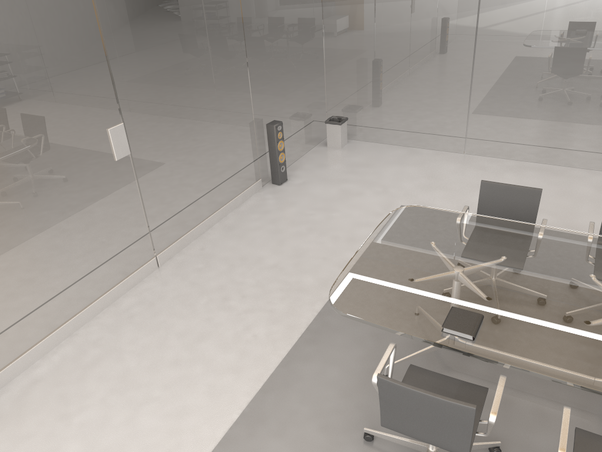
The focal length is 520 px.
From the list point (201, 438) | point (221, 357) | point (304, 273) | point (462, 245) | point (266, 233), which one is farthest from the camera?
point (266, 233)

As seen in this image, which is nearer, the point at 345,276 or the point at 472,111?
the point at 345,276

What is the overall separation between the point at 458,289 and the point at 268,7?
12.3 ft

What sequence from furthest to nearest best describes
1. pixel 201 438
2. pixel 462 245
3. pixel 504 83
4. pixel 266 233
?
pixel 504 83 > pixel 266 233 > pixel 462 245 > pixel 201 438

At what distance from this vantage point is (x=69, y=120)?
11.5 feet

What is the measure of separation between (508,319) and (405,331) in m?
0.53

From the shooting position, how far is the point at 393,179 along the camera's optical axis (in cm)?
585

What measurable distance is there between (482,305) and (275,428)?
1.37 metres

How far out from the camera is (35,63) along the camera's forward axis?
3234mm

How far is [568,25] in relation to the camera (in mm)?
5206

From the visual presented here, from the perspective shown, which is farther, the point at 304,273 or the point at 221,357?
the point at 304,273

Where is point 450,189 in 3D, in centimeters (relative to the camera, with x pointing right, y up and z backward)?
(159, 39, -555)

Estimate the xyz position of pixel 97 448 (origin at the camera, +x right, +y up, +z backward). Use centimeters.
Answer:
(-116, -127, -299)

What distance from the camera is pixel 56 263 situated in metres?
3.65

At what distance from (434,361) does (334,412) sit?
0.77m

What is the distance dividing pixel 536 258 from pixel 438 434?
1.33 meters

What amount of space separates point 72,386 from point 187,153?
7.04 feet

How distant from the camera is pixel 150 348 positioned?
3.69m

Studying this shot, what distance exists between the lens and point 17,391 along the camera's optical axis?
3.41m

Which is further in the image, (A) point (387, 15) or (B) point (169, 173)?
(A) point (387, 15)

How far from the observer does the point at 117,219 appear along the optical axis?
407 centimetres

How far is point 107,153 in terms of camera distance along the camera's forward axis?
3861 millimetres

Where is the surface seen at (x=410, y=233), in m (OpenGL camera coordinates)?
(0.72, -0.05, -3.43)
